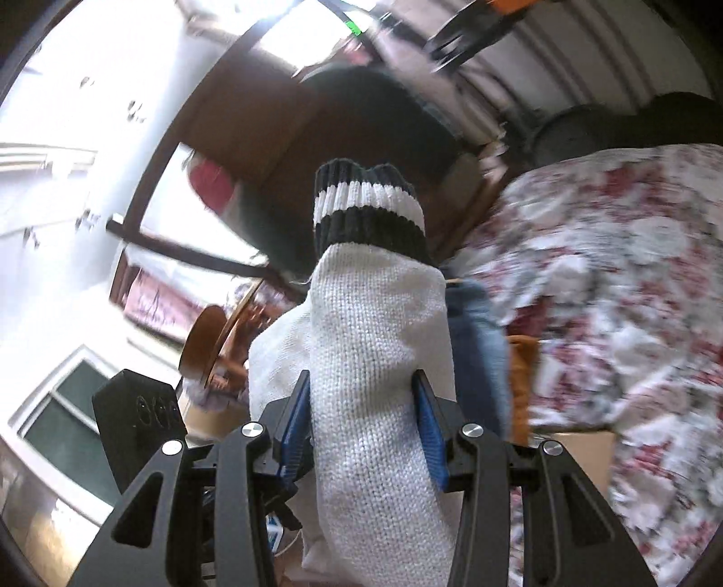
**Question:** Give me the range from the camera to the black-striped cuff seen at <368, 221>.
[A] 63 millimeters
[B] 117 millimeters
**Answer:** B

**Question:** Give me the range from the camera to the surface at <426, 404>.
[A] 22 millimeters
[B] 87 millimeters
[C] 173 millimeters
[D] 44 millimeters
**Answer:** B

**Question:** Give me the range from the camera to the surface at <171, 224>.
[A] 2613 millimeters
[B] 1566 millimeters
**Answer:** B

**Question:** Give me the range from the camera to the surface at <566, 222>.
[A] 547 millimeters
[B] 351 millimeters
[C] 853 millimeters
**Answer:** B

